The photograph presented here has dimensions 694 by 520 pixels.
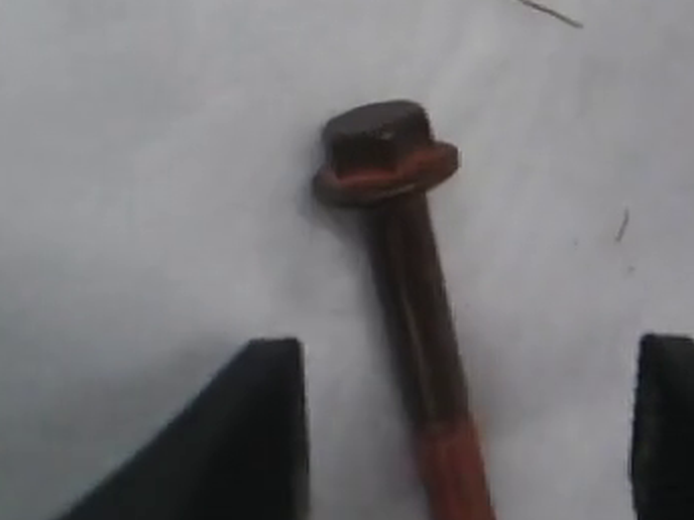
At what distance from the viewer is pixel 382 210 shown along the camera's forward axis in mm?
139

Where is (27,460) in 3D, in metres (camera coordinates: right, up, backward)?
(-0.039, -0.024, -0.134)

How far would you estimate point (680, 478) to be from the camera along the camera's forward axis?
0.325ft

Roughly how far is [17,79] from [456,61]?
0.06 metres

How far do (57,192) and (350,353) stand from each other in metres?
0.05

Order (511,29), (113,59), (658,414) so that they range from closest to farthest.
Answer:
(658,414), (113,59), (511,29)

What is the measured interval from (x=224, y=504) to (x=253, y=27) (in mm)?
69

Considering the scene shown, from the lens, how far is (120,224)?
0.13 metres

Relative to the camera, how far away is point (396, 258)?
142 mm

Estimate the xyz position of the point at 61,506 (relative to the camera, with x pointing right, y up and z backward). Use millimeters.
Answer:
(-36, -31, -137)

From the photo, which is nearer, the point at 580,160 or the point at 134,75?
the point at 134,75

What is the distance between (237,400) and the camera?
0.335 feet

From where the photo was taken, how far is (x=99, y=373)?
5.35 inches

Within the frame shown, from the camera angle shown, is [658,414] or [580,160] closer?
[658,414]

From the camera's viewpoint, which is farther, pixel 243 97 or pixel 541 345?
pixel 541 345

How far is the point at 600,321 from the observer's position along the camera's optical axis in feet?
0.55

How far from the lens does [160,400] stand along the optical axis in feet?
0.46

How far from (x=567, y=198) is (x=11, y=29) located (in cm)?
8.7

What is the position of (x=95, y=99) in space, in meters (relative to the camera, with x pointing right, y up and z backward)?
(-0.032, 0.021, -0.129)

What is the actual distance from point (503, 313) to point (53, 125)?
7.3 centimetres

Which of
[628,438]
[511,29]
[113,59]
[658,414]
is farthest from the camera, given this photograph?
[628,438]

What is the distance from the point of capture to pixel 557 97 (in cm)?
15.7
